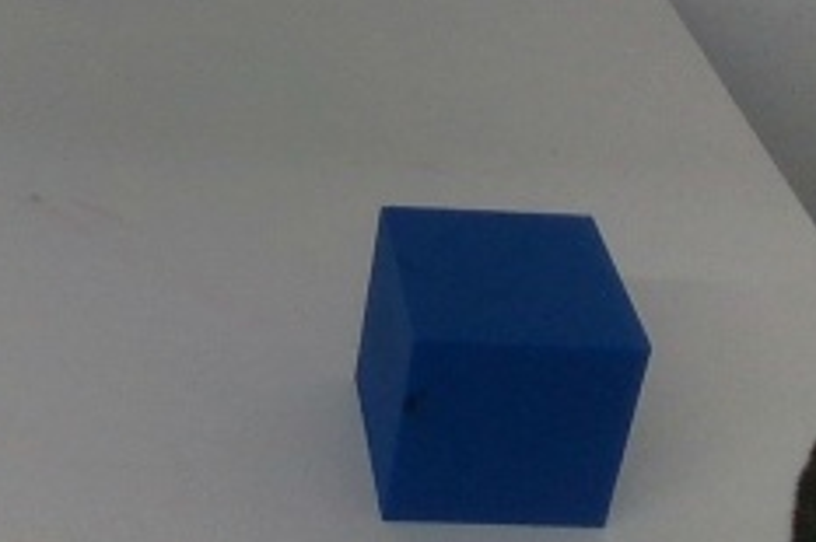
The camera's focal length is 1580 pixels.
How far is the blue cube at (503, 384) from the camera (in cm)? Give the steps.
Real size ≈ 6.8 cm
Endpoints: (499, 521), (508, 214)
Size in pixels = sqrt((508 - 499)^2 + (521 - 214)^2) = 307 px
Depth = focal length * real size / size in pixels = 1580 * 6.8 / 307 = 35.0 cm
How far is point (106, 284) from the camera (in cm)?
41.2
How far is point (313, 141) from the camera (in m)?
0.489
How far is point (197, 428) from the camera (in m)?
0.364
